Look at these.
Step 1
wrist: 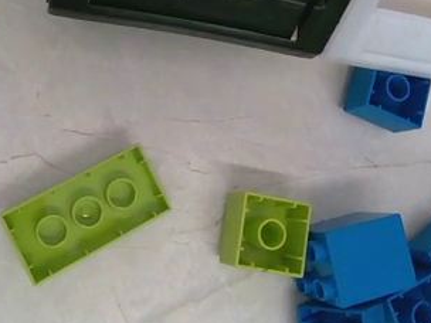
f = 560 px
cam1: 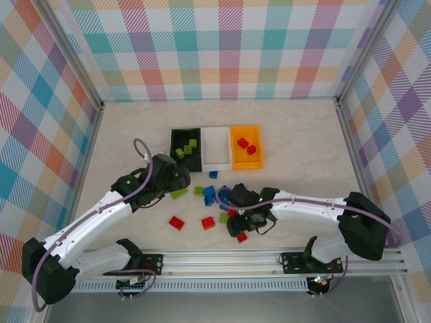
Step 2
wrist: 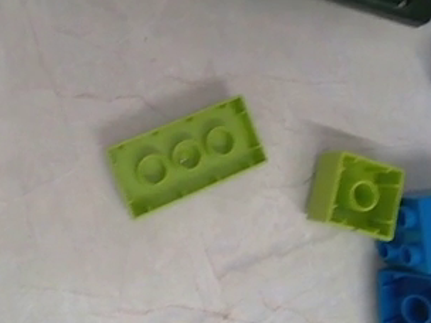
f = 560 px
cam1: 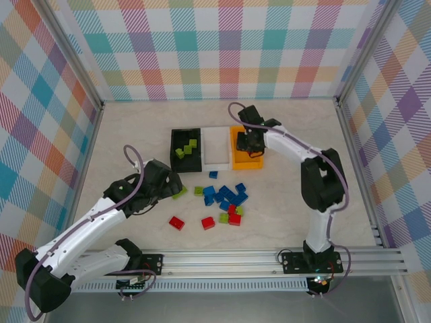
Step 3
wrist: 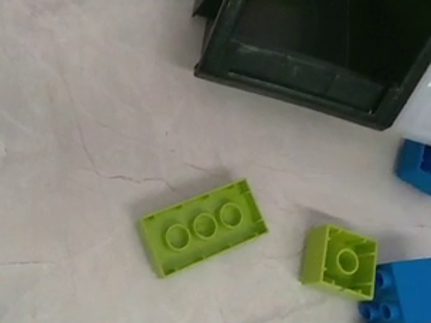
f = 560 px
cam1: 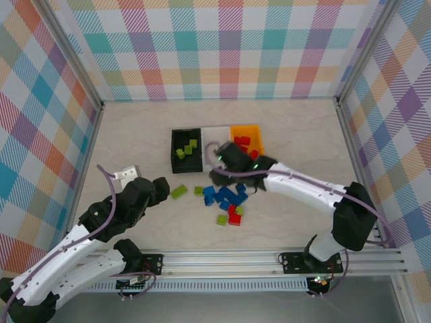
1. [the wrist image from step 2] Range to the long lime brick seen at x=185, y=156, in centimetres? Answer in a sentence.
Measured from the camera, the long lime brick seen at x=185, y=156 is 24.0 centimeters away.
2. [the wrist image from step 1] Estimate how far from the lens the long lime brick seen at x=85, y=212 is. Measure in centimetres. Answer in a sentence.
The camera depth at the long lime brick seen at x=85, y=212 is 23.1 centimeters.
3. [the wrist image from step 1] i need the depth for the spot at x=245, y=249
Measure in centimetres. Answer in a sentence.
The z-distance from the camera to the spot at x=245, y=249 is 24.8 centimeters.
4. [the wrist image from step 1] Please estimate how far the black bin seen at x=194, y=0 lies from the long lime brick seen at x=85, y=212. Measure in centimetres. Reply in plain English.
Straight-line distance, the black bin seen at x=194, y=0 to the long lime brick seen at x=85, y=212: 9.8 centimeters.
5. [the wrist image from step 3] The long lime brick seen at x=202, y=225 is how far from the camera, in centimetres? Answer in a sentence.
The camera sees the long lime brick seen at x=202, y=225 at a depth of 29.4 centimeters.
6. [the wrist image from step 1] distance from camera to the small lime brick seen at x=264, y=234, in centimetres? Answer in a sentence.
The small lime brick seen at x=264, y=234 sits 25.1 centimeters from the camera.
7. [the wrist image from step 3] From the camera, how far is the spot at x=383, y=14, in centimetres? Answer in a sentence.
The estimated depth of the spot at x=383, y=14 from the camera is 35.3 centimeters.
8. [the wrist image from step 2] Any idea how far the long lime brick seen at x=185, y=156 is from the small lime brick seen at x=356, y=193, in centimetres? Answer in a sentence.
From the long lime brick seen at x=185, y=156 to the small lime brick seen at x=356, y=193 it is 7.8 centimeters.
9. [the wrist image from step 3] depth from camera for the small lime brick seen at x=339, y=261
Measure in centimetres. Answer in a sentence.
Looking through the camera, the small lime brick seen at x=339, y=261 is about 31.6 centimeters away.
